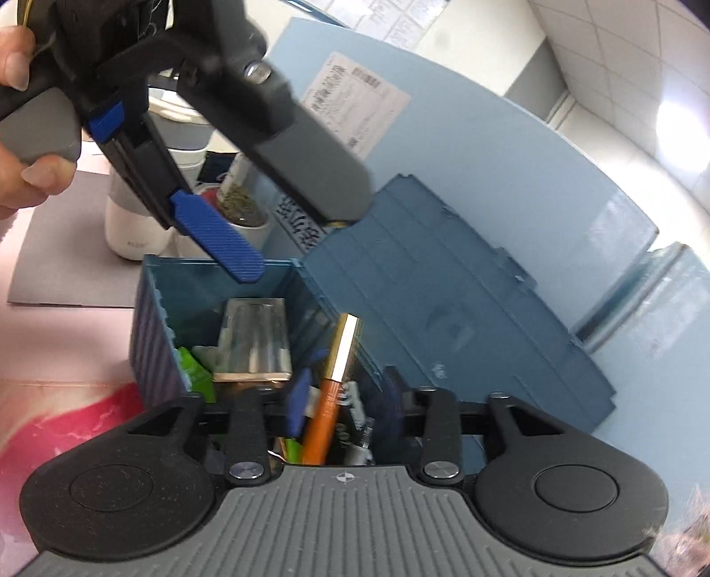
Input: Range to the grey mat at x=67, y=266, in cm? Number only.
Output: 21.0
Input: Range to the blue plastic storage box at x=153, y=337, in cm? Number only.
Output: 14.7
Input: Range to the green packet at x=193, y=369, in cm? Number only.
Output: 20.5
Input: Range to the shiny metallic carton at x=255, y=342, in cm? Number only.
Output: 17.8
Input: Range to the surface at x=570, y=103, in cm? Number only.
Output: 279.1
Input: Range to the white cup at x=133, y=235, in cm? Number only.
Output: 23.8
